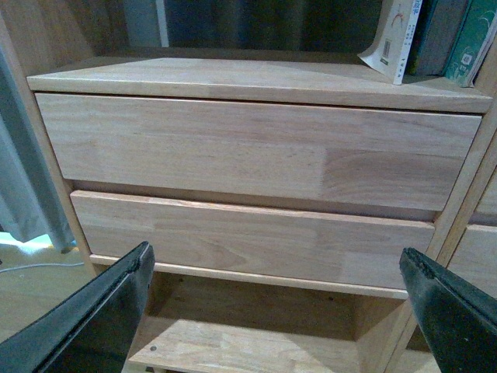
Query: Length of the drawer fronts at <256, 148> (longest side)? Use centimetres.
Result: Around 54.8 cm long.
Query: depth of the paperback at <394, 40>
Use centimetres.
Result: About 38.2 cm.
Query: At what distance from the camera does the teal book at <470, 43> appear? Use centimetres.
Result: That's 36.3 cm.
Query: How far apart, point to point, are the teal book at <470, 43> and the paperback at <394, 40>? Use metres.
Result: Roughly 0.084 m.
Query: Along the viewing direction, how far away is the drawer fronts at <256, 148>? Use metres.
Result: Depth: 0.398 m.
